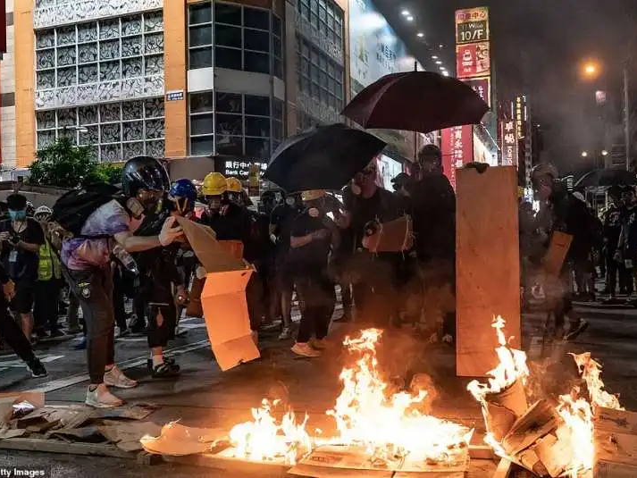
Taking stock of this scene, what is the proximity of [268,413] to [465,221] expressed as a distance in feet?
6.67

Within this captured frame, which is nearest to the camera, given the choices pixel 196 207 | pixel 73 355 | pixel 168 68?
pixel 73 355

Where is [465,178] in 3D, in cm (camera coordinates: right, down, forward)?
(111, -46, 461)

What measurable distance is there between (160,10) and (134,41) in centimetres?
190

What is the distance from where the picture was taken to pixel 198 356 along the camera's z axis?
283 inches

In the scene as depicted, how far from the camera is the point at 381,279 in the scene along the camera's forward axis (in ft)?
18.4

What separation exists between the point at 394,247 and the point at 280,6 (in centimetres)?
2695

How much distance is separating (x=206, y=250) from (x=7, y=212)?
17.9ft

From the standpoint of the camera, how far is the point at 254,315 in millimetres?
7227

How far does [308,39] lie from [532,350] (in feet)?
95.0

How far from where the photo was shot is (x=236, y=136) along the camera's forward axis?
27.4 meters

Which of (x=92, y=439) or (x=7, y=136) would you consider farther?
(x=7, y=136)

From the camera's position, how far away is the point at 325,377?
570 cm

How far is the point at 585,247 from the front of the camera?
6840 millimetres

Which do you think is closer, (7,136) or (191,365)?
(191,365)

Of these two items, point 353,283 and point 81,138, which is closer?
point 353,283

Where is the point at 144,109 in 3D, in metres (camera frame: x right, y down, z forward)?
(-7.98, -5.94, 28.43)

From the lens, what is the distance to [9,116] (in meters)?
30.4

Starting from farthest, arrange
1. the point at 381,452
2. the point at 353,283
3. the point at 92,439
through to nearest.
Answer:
the point at 353,283 > the point at 92,439 > the point at 381,452

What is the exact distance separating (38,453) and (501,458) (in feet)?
8.97

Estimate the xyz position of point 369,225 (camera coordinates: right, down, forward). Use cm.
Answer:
(45, -12, 537)

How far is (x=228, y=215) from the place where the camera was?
680 cm

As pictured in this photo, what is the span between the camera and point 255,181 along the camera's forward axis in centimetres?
2115
